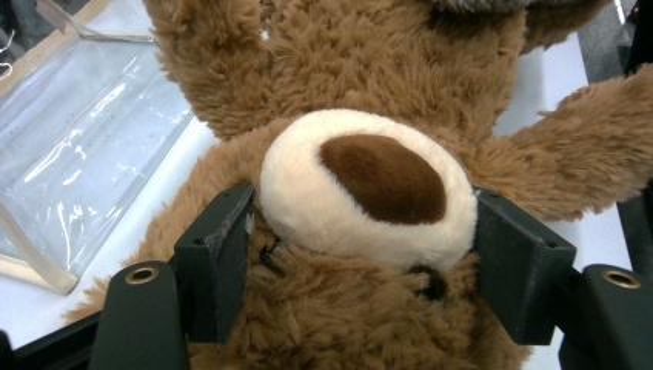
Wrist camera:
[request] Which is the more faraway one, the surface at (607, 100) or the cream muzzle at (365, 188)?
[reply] The surface at (607, 100) is deeper.
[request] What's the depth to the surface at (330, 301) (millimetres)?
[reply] Roughly 84 mm.
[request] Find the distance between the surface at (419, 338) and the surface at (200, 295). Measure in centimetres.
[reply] The distance is about 5.5 cm.
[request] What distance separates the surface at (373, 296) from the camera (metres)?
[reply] The depth is 0.084 m.
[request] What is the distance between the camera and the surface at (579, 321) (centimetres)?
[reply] 6.1 cm from the camera.
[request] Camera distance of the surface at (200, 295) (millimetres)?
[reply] Depth: 68 mm.
